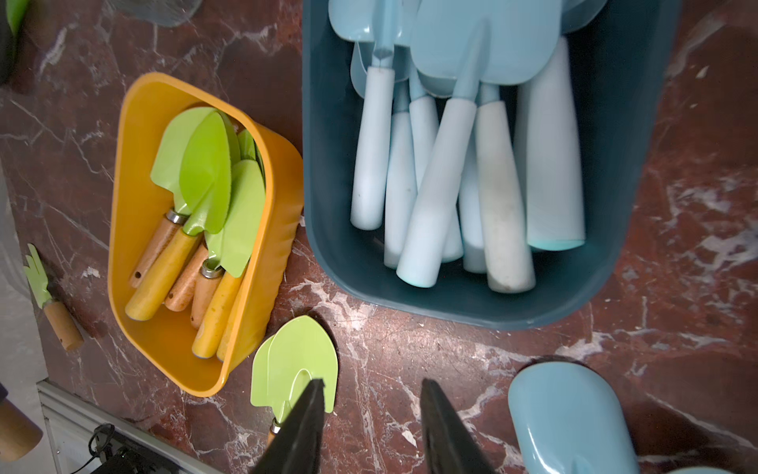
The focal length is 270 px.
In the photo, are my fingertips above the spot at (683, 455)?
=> Yes.
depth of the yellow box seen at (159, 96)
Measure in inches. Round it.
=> 9 inches.
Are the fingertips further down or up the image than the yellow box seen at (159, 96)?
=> Down.
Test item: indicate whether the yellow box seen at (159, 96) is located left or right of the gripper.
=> Left.
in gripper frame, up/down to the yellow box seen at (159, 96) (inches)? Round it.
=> Up: 3 inches.
